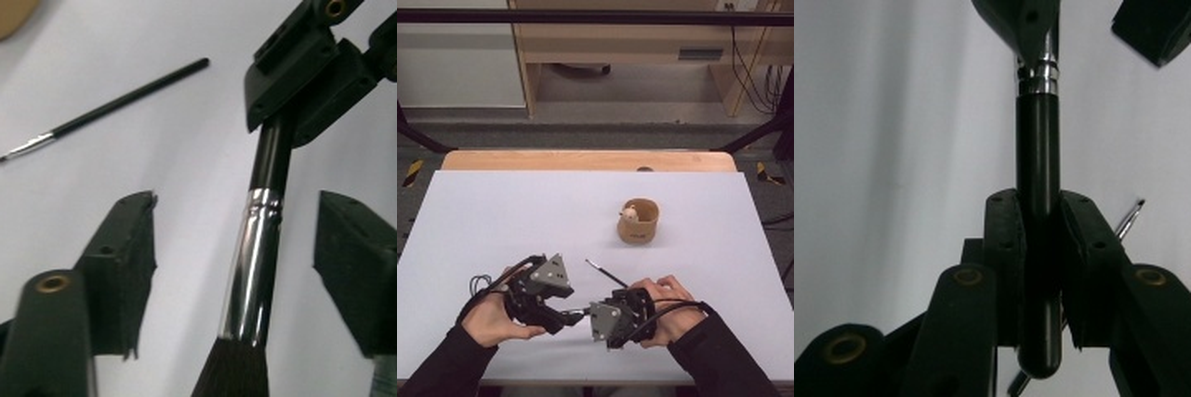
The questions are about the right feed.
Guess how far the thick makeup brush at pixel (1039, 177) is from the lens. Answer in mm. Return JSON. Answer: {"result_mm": 83}
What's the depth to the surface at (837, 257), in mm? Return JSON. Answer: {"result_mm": 155}
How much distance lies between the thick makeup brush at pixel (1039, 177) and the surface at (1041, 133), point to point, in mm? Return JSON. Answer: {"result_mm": 10}
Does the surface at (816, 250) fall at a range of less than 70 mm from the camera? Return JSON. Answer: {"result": false}
